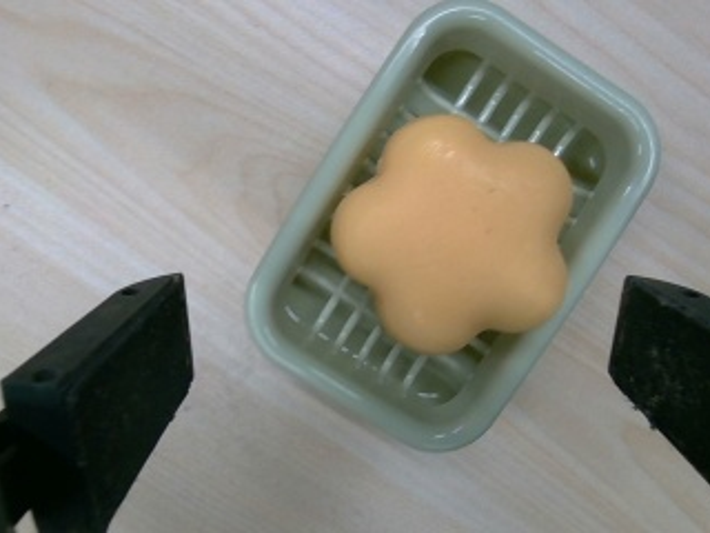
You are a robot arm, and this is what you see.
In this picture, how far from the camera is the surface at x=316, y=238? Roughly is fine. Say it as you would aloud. Fifteen centimetres.
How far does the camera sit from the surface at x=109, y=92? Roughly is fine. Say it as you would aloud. Seventeen centimetres.
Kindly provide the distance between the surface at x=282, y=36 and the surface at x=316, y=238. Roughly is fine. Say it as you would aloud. Eight centimetres.
